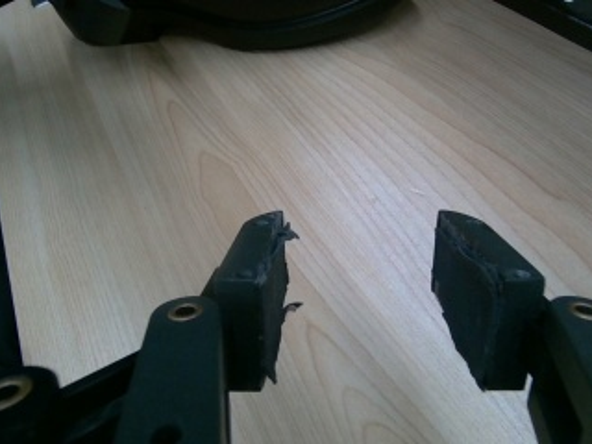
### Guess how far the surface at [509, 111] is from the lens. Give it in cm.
It's 20.7 cm away.

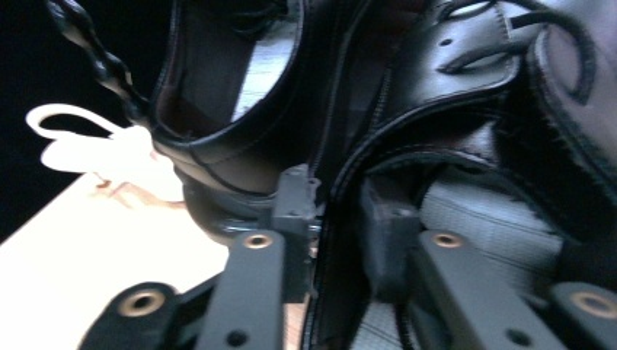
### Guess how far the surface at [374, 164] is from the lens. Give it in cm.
It's 9.2 cm away.

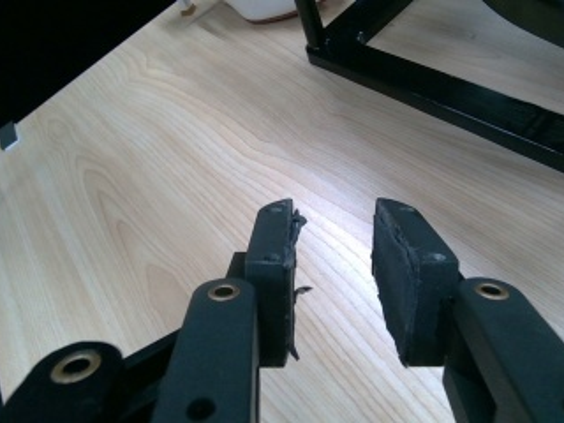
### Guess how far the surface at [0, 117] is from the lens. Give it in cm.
It's 55.0 cm away.

